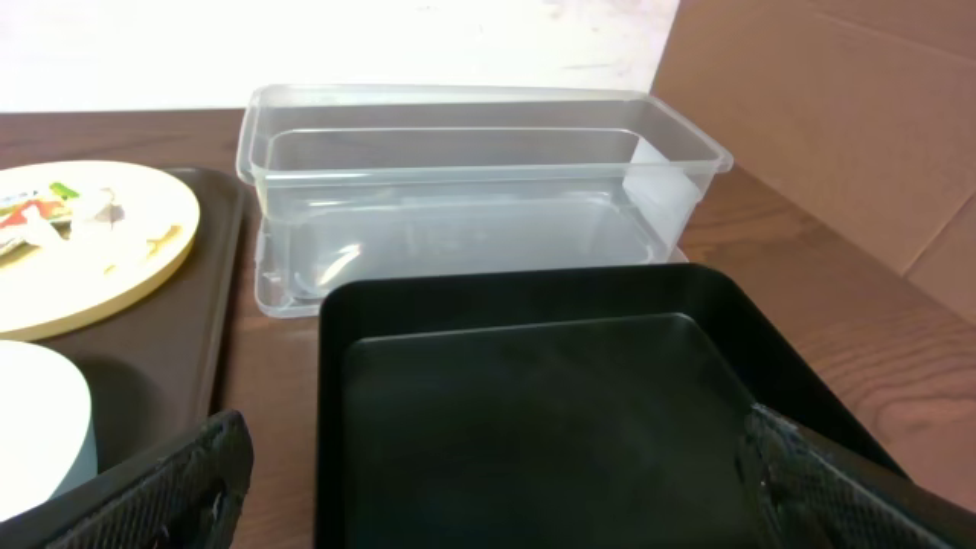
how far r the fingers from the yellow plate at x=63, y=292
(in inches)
13.1 inches.
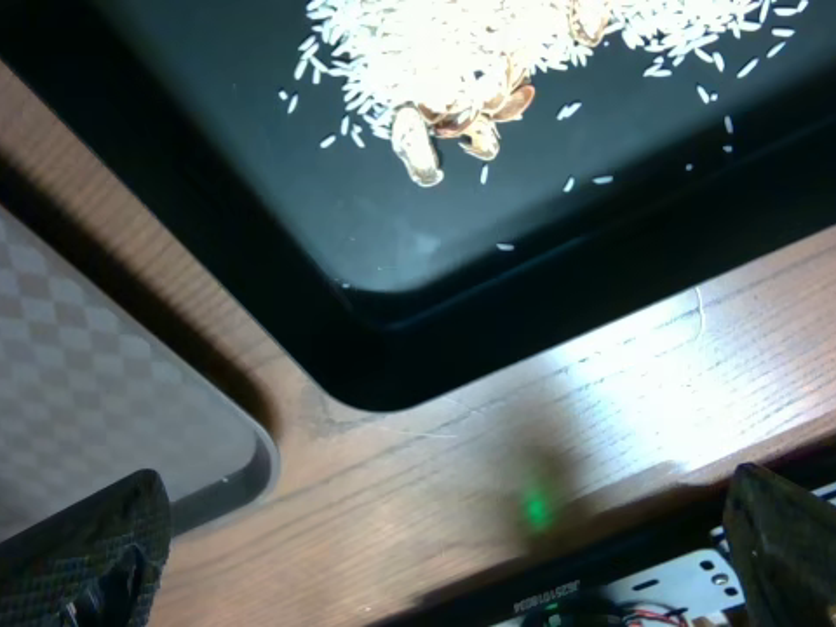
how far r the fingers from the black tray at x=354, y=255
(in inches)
5.5 inches.
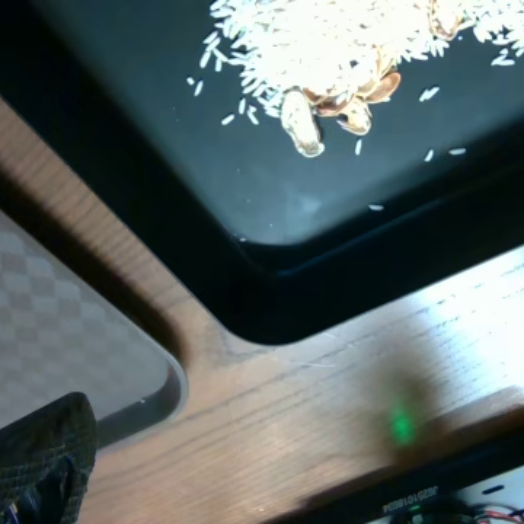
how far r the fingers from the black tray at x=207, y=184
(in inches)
5.6 inches.
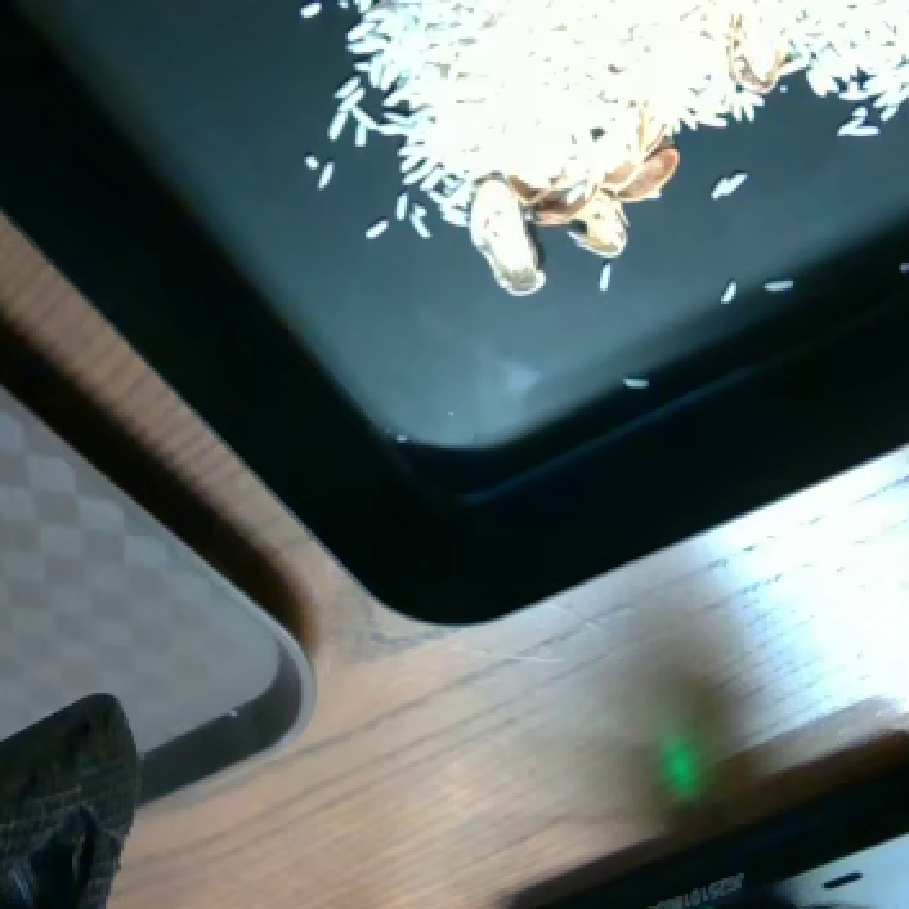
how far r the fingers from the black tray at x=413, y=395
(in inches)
5.5 inches.
